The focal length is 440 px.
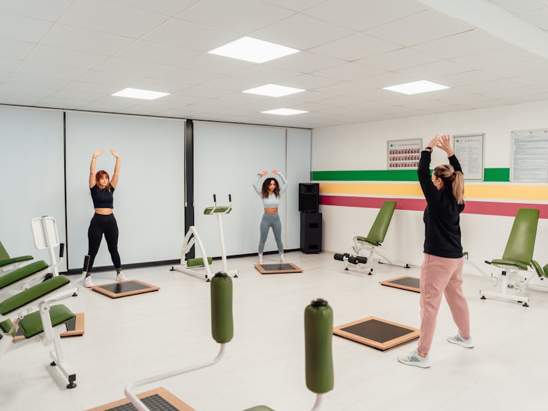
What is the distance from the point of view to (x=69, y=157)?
6756mm

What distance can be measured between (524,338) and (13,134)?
22.5 feet

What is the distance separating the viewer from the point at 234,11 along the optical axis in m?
2.95

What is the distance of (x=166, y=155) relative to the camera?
302 inches

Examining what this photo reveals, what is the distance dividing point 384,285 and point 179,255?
363 centimetres

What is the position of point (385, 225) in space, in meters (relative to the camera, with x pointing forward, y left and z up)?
(7.51, -1.87, -0.34)

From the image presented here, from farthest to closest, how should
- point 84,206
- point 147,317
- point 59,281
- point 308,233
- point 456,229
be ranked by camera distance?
point 308,233 > point 84,206 > point 147,317 > point 456,229 > point 59,281

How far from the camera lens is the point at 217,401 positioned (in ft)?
9.88

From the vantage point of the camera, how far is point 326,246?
9.26 metres

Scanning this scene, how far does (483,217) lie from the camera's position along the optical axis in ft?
22.2

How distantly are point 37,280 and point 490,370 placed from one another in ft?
15.4

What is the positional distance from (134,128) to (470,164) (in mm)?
5416

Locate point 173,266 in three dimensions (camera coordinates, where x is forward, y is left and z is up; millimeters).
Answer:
(7377, 1678, -1016)

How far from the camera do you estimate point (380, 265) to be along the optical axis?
7928 millimetres

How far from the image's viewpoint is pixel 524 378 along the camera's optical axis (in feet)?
11.1

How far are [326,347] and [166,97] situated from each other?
5135 mm

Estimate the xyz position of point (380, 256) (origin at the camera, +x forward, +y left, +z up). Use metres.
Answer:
(8.13, -1.94, -0.93)

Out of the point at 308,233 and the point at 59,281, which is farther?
the point at 308,233

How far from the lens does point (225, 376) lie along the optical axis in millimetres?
3394

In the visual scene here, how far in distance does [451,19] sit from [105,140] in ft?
18.3

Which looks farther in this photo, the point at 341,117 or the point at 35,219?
the point at 341,117

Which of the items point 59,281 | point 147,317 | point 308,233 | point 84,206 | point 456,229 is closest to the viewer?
point 59,281

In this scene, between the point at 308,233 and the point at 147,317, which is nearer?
the point at 147,317
